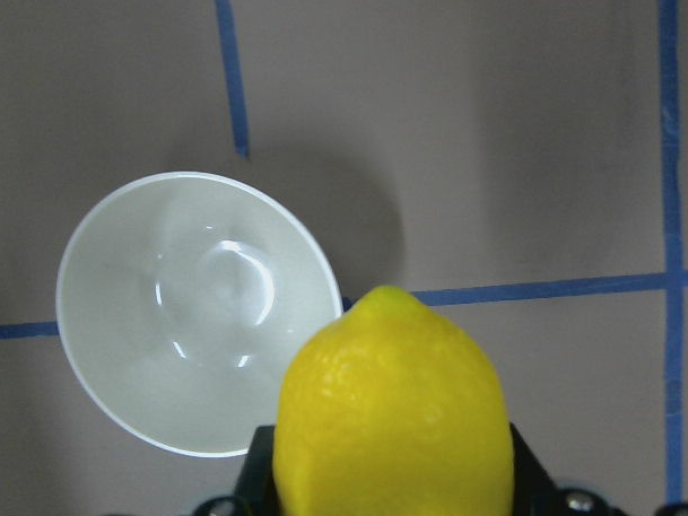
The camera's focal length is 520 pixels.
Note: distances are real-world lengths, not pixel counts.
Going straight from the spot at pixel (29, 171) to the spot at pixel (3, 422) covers 18.6 centimeters.
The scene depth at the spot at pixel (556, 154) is 29.6 centimeters.
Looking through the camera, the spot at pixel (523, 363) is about 32.3 centimeters away.
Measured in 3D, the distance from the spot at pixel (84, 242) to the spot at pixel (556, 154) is 26.1 centimeters.
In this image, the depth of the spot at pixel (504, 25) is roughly 28.5 centimeters.
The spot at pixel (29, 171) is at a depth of 33.5 centimeters.
